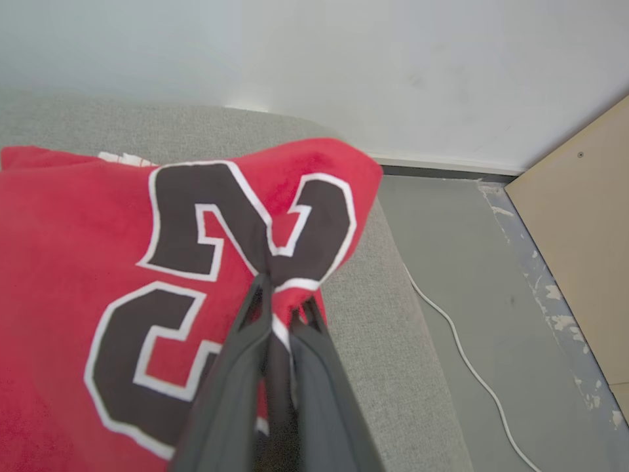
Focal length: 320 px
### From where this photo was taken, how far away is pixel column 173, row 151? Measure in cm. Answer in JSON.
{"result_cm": 27.4}

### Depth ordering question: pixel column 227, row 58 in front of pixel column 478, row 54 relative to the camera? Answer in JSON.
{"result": true}

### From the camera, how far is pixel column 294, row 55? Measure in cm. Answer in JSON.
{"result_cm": 51.0}

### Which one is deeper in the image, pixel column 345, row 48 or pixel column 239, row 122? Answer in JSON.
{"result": "pixel column 345, row 48"}

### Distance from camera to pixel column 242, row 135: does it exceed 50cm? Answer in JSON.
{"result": false}

